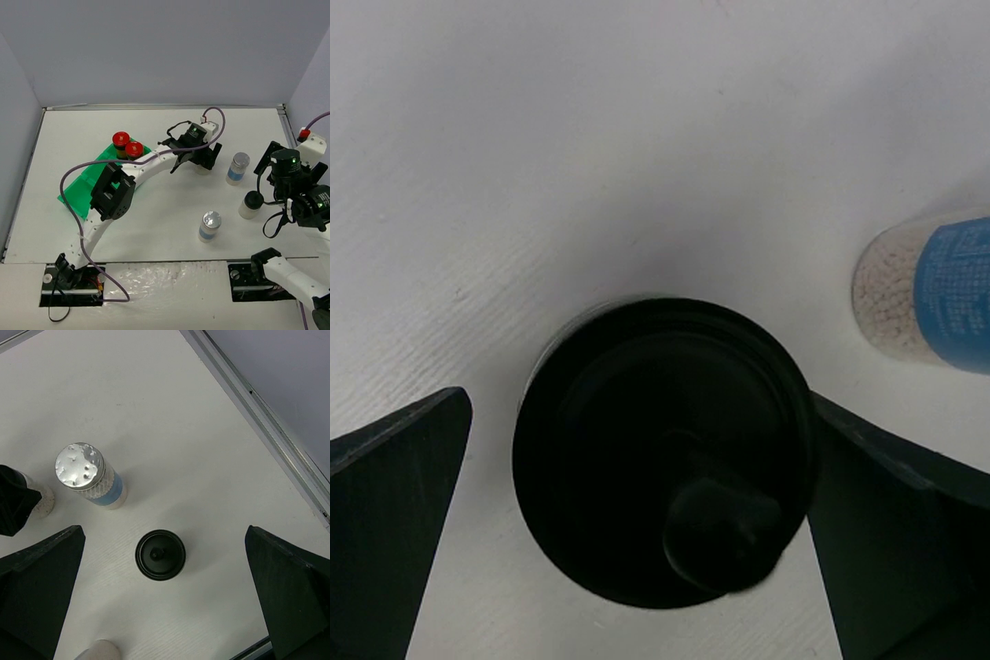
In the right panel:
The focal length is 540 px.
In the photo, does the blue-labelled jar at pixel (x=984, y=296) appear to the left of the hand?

no

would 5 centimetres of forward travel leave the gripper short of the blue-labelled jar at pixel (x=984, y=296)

no

